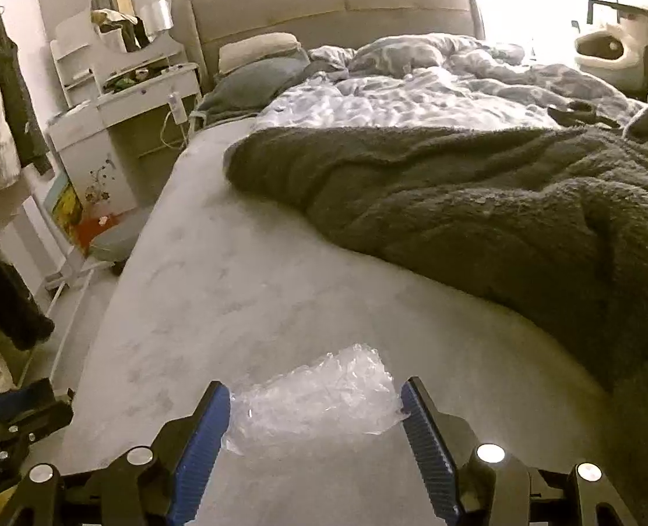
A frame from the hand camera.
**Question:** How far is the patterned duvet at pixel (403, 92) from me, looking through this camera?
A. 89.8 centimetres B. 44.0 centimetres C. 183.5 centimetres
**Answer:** A

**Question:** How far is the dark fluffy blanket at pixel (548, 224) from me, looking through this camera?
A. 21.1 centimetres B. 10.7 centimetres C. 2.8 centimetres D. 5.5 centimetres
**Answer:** A

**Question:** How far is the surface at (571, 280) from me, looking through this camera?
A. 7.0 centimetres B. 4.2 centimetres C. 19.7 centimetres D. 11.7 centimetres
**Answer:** C

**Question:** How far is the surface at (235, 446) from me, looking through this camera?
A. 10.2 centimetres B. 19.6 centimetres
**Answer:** A

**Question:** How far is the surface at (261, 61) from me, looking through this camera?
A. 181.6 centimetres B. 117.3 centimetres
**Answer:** B

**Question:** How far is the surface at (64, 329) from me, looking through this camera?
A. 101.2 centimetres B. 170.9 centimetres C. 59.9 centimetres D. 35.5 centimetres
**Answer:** A

